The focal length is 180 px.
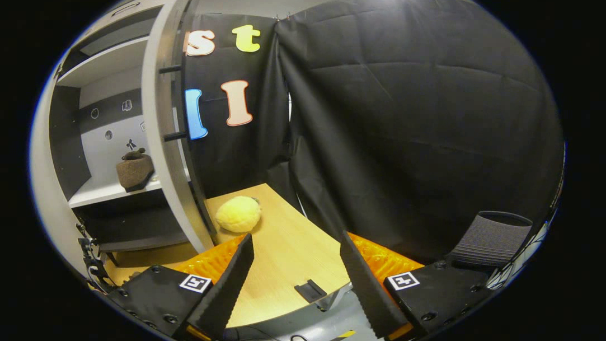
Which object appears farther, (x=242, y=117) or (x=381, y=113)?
(x=242, y=117)

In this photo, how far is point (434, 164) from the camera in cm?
56.0

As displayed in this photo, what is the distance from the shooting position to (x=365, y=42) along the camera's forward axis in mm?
547

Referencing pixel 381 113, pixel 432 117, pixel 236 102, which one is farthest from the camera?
pixel 236 102

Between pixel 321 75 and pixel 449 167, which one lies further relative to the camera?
pixel 321 75

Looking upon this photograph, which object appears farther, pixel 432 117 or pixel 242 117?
pixel 242 117

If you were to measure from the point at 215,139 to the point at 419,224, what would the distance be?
3.875 feet

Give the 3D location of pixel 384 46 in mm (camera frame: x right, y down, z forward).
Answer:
(343, -566, 499)

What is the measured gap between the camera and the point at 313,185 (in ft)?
3.586

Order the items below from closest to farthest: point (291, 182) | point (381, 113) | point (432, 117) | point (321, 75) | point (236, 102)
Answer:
1. point (432, 117)
2. point (381, 113)
3. point (321, 75)
4. point (236, 102)
5. point (291, 182)

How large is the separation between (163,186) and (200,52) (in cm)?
101.5

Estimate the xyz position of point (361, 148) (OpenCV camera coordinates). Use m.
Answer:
(0.278, -0.118, 0.813)

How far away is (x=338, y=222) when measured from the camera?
1026 millimetres

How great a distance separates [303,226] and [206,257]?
1.975 ft

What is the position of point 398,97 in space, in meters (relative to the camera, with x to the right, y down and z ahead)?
(0.373, -0.313, 0.568)

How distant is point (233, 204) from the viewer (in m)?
0.648

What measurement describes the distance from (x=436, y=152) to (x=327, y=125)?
1.798 feet

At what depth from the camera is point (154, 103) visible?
0.377ft

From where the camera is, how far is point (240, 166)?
42.13 inches

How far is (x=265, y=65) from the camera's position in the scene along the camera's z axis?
3.166ft

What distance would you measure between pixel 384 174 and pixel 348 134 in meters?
0.278

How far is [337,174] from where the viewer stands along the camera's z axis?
35.91 inches

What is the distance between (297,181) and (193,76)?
0.960 metres
